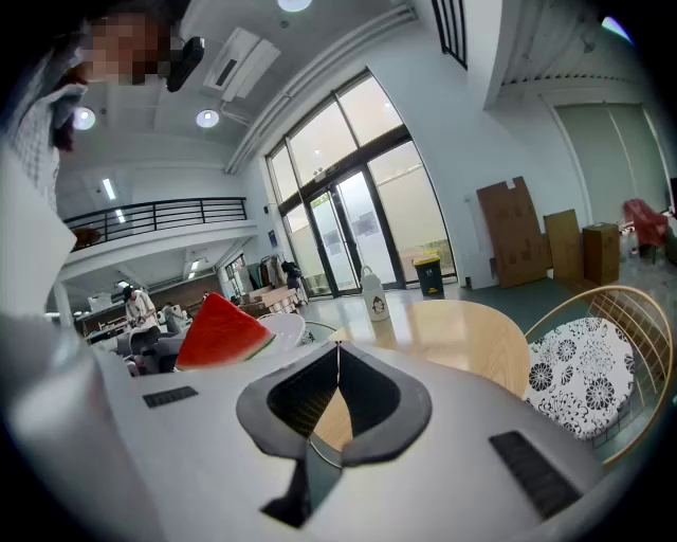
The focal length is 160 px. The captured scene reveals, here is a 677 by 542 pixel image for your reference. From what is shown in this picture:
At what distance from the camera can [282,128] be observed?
307.4 centimetres

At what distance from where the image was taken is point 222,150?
3.655 metres

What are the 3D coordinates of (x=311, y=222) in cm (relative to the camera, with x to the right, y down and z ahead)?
(-59.7, -96.4, 345.1)

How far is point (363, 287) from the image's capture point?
1.915 ft

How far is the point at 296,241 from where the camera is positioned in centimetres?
397.8

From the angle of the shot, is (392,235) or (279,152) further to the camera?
(279,152)

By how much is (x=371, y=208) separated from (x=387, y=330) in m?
2.581

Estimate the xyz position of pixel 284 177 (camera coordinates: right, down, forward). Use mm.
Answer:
(-1430, -2338, 3771)

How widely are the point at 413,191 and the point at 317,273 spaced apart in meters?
2.683

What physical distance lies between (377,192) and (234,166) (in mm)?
4456

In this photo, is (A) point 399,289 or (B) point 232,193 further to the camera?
(B) point 232,193

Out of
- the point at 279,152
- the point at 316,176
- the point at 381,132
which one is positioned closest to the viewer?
the point at 381,132

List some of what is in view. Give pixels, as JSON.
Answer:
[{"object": "watermelon", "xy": [219, 330]}]

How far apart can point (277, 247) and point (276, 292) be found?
1361mm

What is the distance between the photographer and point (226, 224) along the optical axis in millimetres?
3711

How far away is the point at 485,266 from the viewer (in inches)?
65.58

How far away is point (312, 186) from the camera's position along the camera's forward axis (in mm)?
3197

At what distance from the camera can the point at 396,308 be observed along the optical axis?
62.0 cm
